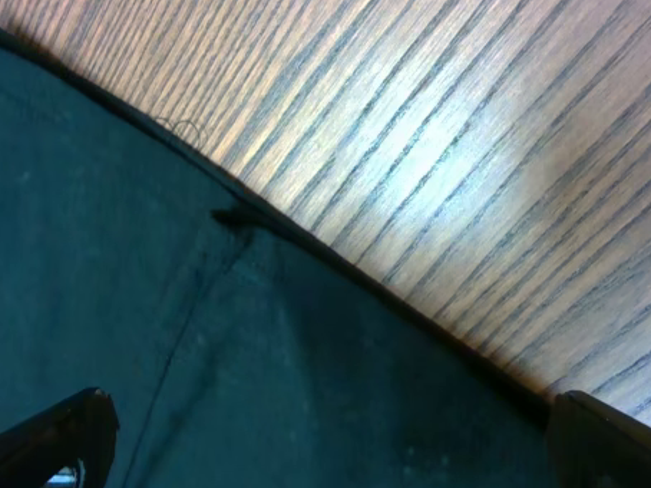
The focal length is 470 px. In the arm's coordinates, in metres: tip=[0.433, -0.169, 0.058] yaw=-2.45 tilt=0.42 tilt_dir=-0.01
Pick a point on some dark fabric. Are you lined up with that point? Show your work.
Dark fabric: pixel (88, 266)
Going straight down, the gripper lands at: (393, 321)
Offset right in the picture ≈ -0.131 m
Offset up in the picture ≈ 0.008 m
Picture right, in the arm's axes = (cos(yaw), sin(yaw)) = (cos(-2.45), sin(-2.45)) = (-0.770, -0.638)
Picture up, in the arm's axes = (-sin(yaw), cos(yaw)) = (0.638, -0.770)
Move = offset right · picture right + offset up · picture up = -0.131 · (-0.770, -0.638) + 0.008 · (0.638, -0.770) = (0.106, 0.077) m
New position = tip + move = (0.433, -0.169) + (0.106, 0.077) = (0.539, -0.092) m
Length of the move = √(0.106² + 0.077²) = 0.131 m
Lined up (within 0.02 m)? 0.131 ≥ 0.02, so no
